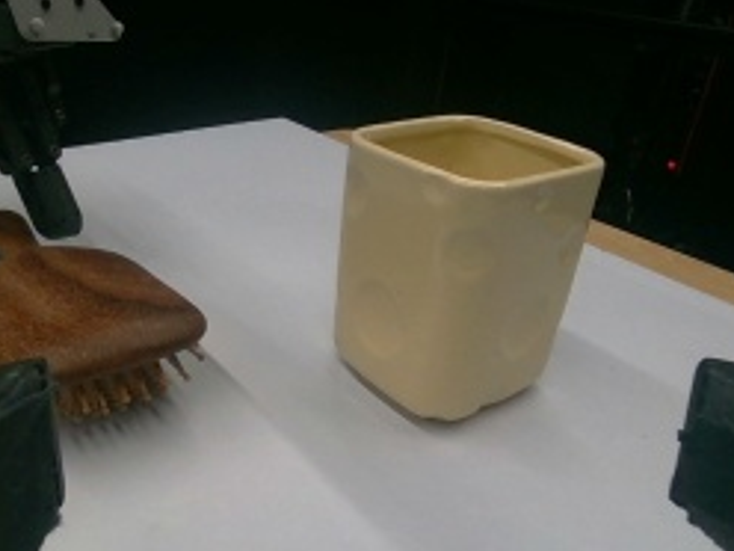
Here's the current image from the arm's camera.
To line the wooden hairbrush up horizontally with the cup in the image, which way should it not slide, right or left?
left
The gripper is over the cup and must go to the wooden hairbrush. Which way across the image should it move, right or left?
left
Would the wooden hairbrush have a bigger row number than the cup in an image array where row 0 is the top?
yes
